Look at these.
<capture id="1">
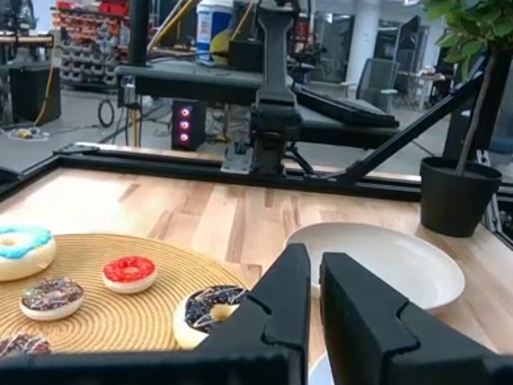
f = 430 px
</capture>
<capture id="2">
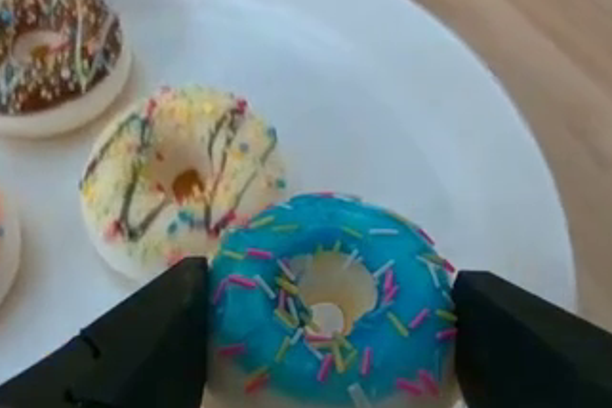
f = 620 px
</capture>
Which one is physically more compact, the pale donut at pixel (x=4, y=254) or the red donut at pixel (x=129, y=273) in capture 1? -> red donut
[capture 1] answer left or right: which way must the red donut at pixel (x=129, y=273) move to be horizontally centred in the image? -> right
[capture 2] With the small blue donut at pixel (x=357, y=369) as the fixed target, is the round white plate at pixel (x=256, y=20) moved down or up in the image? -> down
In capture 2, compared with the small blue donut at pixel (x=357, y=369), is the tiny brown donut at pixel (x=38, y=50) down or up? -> up
